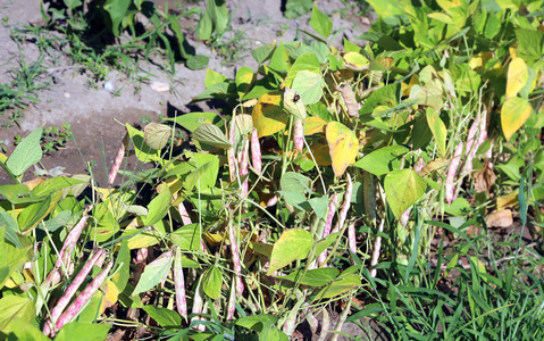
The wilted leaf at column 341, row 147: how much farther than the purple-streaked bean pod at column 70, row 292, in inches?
7.2

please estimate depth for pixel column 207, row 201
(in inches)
44.9

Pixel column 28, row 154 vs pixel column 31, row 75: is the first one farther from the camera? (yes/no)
No.

